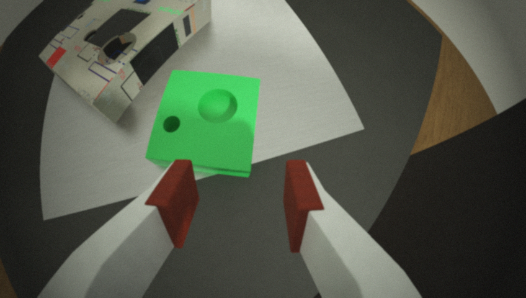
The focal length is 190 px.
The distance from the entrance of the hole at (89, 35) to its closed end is 0.007 m.
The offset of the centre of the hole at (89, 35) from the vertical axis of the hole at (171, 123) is 0.148 m.
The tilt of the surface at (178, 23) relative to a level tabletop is 90 degrees.
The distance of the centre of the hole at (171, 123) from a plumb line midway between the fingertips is 0.062 m.
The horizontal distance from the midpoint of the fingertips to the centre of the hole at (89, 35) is 0.210 m.
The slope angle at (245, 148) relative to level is 0 degrees.
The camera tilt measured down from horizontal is 70 degrees.
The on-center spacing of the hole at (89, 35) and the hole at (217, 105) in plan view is 0.165 m.
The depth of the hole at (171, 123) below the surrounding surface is 0.017 m.
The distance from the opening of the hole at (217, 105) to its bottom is 0.008 m.
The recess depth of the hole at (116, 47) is 0.012 m.
